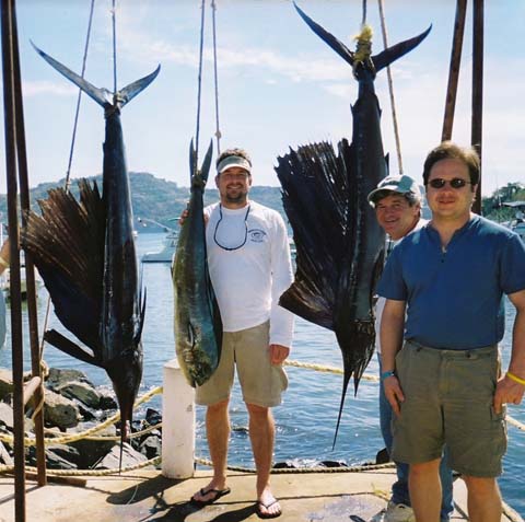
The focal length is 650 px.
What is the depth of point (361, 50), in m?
2.369
